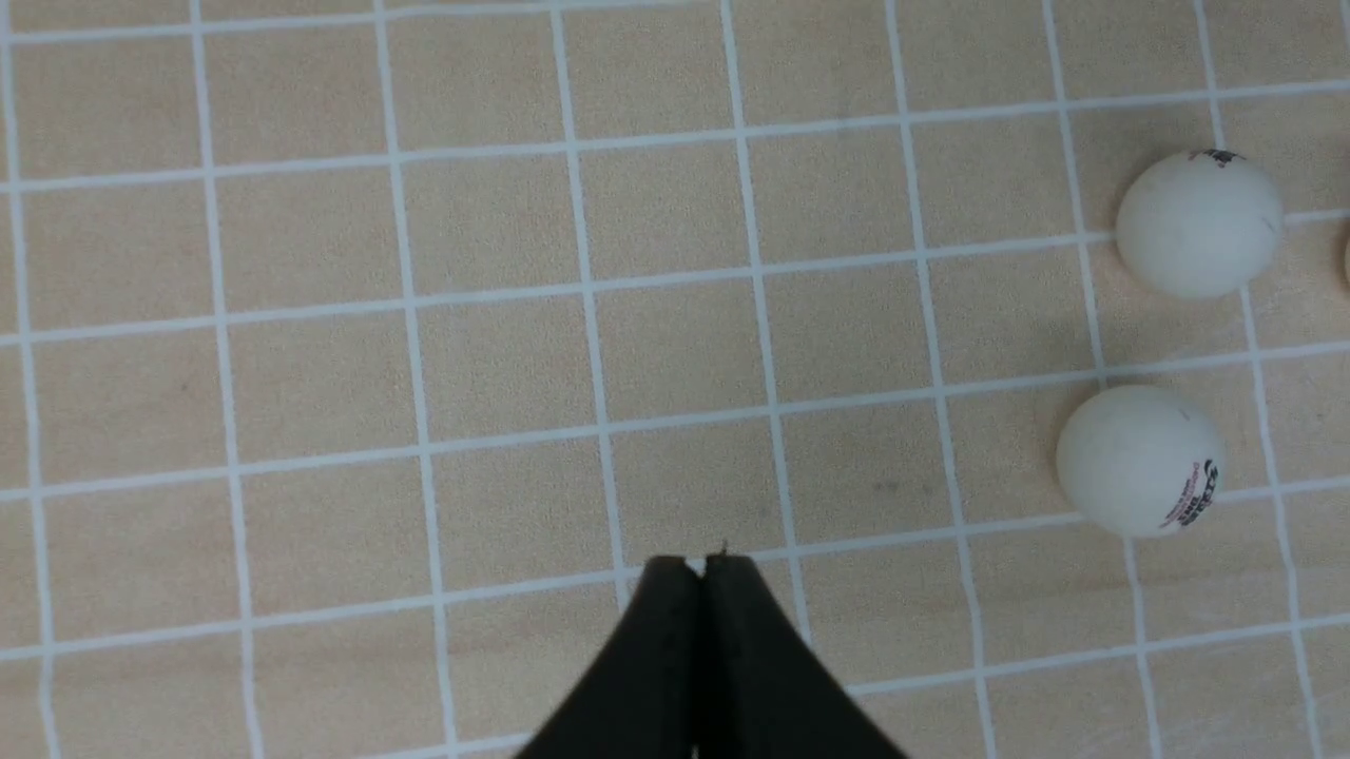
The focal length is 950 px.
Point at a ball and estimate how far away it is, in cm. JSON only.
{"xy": [1141, 444], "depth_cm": 23.4}
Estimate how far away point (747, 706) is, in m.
0.081
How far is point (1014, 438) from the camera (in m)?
0.269
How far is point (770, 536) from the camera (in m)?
0.259
